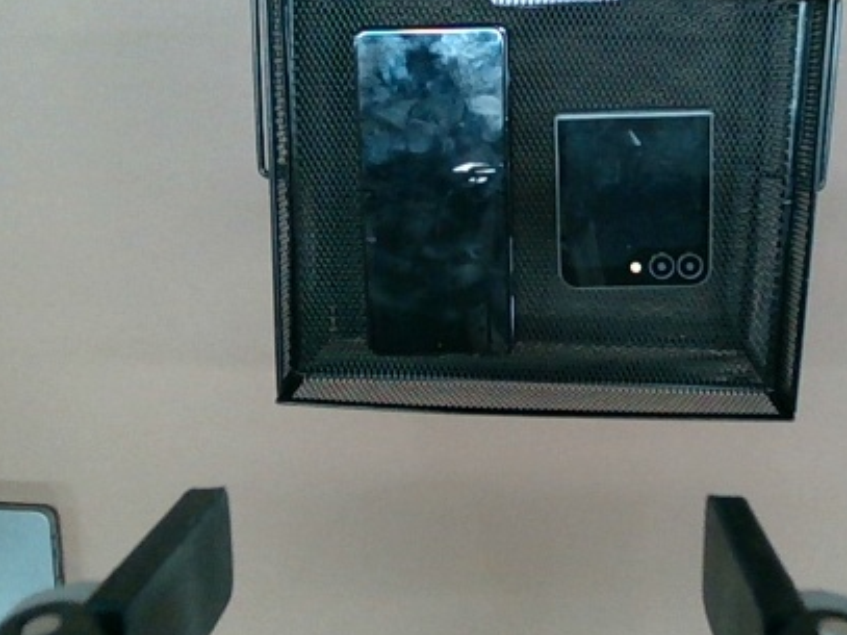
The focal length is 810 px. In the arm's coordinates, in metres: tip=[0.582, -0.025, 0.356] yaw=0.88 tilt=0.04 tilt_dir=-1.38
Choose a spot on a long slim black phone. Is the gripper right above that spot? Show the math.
Long slim black phone: at (431, 88)
Where the gripper would land: (513, 264)
Error right in the image: about -0.038 m
Error up in the image: about 0.088 m
Image right, in the arm's axes = (cos(yaw), sin(yaw)) = (cos(0.88), sin(0.88)) = (0.637, 0.771)
Image up, in the arm's axes = (-sin(yaw), cos(yaw)) = (-0.771, 0.637)
Move = error right * image right + error up * image up = -0.038 * (0.637, 0.771) + 0.088 * (-0.771, 0.637) = (-0.092, 0.027) m
Goal = tip + move = (0.582, -0.025) + (-0.092, 0.027) = (0.490, 0.002) m
Length of the move = sqrt((-0.092)^2 + 0.027^2) = 0.096 m
Lined up (within 0.02 m)? 0.096 >= 0.02, so no
